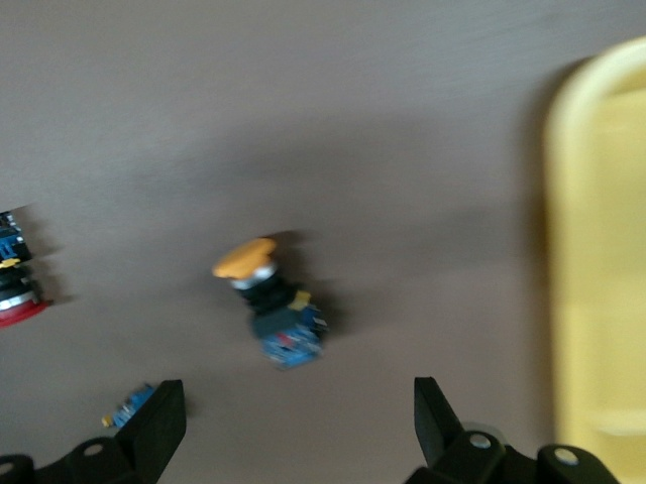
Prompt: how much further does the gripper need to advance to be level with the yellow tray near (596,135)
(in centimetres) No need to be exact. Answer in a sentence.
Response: The approach-axis offset between the TCP and the yellow tray near (596,135) is 5 centimetres.

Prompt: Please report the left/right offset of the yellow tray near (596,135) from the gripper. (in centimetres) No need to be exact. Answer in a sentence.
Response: The left-right offset of the yellow tray near (596,135) with respect to the end effector is 15 centimetres right.

